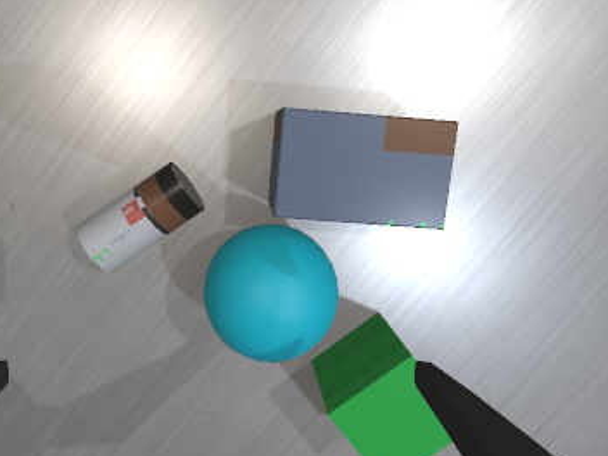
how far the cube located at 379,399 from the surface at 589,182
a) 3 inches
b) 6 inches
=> b) 6 inches
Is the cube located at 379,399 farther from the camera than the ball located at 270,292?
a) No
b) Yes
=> b) Yes
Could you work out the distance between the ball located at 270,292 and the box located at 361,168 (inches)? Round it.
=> 2 inches.
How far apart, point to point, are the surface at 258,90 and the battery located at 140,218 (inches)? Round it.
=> 3 inches.
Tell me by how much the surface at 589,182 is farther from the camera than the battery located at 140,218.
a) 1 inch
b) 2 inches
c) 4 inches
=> b) 2 inches
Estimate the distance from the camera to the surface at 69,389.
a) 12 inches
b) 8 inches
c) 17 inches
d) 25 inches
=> b) 8 inches
